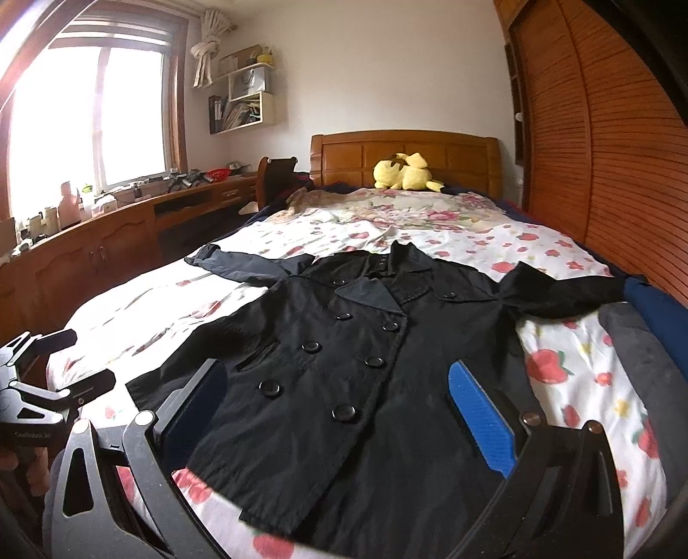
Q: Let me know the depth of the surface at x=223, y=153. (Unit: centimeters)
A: 201 centimeters.
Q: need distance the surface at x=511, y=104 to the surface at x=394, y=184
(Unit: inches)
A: 48 inches.
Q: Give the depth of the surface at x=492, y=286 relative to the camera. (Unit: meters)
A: 0.45 meters.
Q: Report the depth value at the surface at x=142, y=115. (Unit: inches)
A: 47 inches.
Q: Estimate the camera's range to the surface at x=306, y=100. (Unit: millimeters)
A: 1679 millimeters.
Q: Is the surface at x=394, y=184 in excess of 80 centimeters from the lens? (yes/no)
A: Yes.
